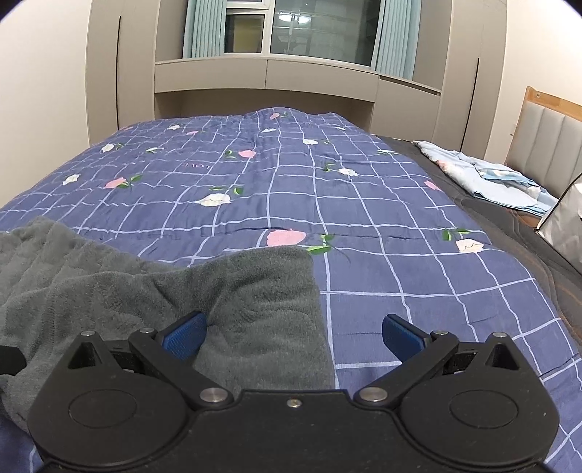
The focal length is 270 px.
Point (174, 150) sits 58.7cm from the camera.
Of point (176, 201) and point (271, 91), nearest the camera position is point (176, 201).
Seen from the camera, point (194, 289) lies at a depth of 14.6cm.
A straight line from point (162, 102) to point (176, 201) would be 152.7cm long.
